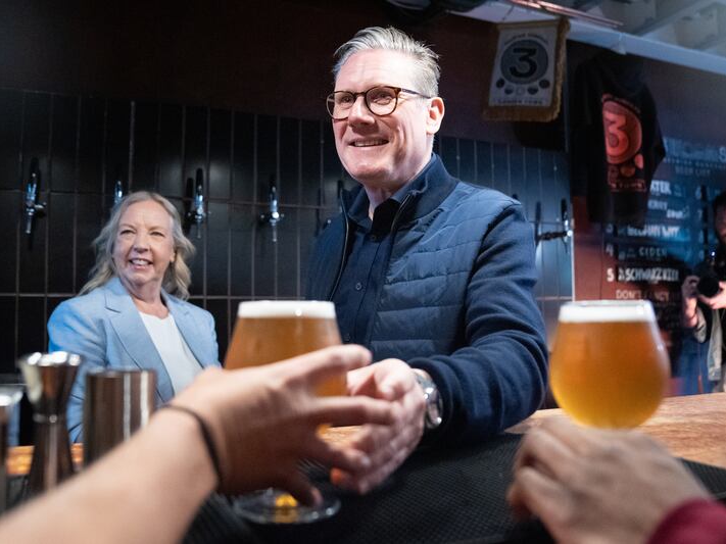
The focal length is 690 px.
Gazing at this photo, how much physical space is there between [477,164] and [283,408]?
4.30 meters

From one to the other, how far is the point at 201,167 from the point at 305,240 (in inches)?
29.3

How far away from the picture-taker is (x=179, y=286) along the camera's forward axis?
3.68 meters

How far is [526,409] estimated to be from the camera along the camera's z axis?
3.95ft

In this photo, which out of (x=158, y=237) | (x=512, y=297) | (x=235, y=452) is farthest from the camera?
(x=158, y=237)

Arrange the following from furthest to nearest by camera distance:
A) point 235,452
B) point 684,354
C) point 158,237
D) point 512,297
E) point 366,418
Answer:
point 684,354 > point 158,237 > point 512,297 > point 366,418 > point 235,452

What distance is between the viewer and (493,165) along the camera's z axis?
4805 millimetres

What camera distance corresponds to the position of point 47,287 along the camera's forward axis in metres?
3.56

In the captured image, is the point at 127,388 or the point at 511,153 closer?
the point at 127,388

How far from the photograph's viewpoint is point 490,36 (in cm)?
496

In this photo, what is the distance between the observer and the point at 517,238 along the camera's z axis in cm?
160

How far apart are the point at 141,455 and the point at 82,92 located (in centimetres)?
373

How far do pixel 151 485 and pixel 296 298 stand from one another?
3.63 m

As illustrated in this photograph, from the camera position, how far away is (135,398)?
67 centimetres

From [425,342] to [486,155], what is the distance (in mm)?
3335

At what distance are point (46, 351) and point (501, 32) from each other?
346cm

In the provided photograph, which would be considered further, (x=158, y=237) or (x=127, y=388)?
(x=158, y=237)

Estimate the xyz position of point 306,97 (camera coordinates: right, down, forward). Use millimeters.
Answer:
(-357, -1109, 4357)

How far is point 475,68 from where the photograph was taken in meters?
5.03

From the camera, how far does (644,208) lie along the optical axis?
209 inches

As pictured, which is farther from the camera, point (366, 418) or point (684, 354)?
point (684, 354)

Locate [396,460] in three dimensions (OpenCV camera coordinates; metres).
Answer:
(0.04, 0.23, 0.83)

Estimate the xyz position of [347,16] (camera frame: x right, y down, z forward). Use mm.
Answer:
(-102, -1705, 4581)
